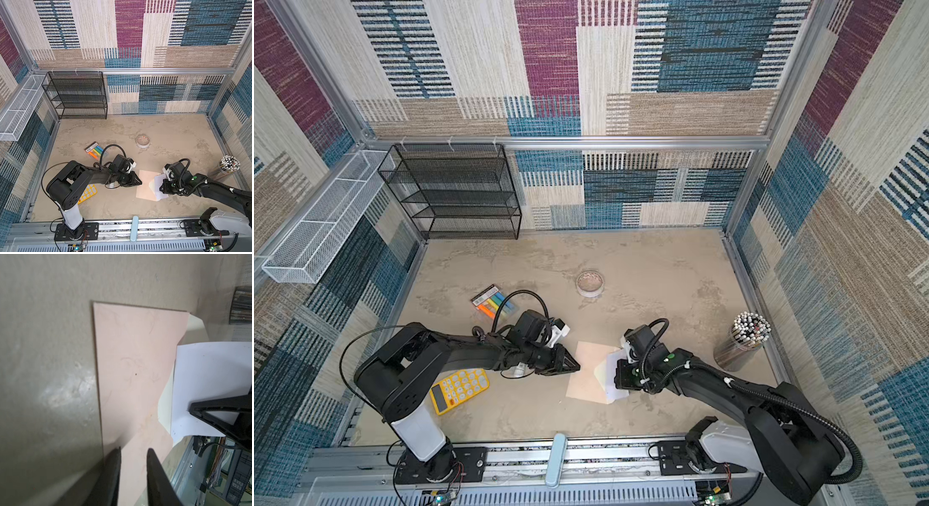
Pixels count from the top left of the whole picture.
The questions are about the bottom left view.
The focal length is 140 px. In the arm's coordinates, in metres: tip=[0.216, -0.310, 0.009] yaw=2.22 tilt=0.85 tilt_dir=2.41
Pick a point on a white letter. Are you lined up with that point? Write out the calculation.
White letter: at (211, 372)
Where the gripper would land if it went straight down: (121, 449)
Gap right in the picture ≈ 0.105 m
Gap up in the picture ≈ 0.036 m
Picture right, in the arm's axes = (cos(yaw), sin(yaw)) = (cos(2.22), sin(2.22)) = (-0.605, 0.797)
Picture up, in the arm's axes = (-sin(yaw), cos(yaw)) = (-0.797, -0.605)
Move = gap right × picture right + gap up × picture up = 0.105 × (-0.605, 0.797) + 0.036 × (-0.797, -0.605) = (-0.092, 0.062) m
Target = tip + move = (0.216, -0.310) + (-0.092, 0.062) = (0.124, -0.248) m
Length of the move = √((-0.092)² + 0.062²) = 0.111 m
Lined up (within 0.02 m)? 0.111 ≥ 0.02, so no
